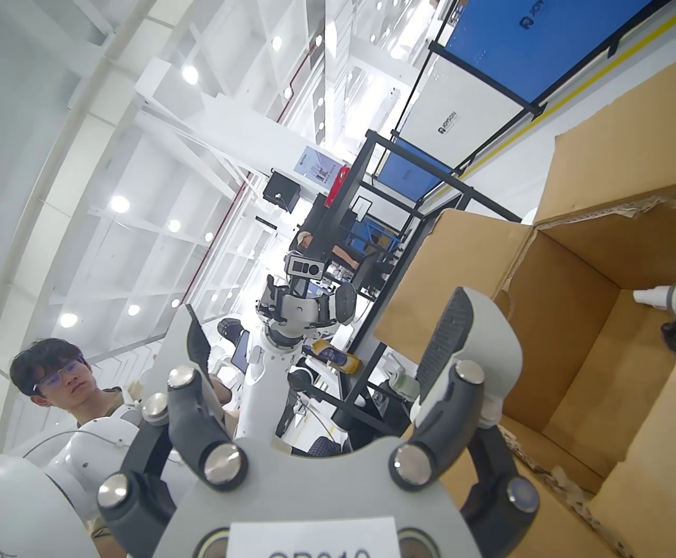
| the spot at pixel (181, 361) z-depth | 8.7 centimetres |
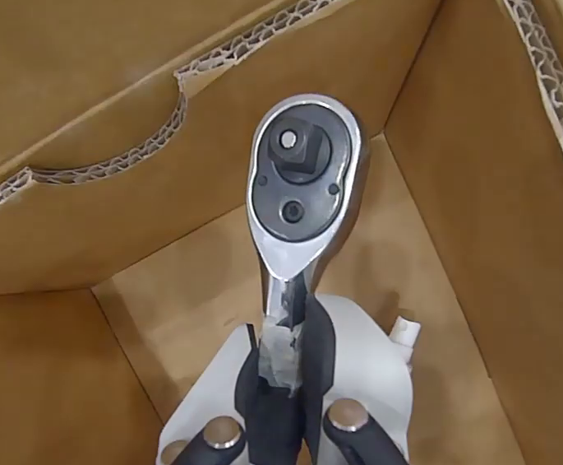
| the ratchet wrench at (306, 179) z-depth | 11.5 centimetres |
